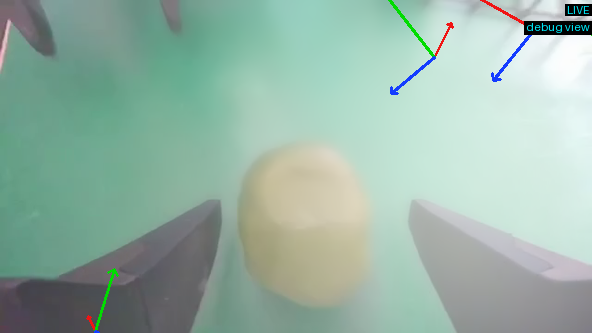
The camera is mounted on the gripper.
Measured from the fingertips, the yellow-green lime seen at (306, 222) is 2.7 centimeters away.
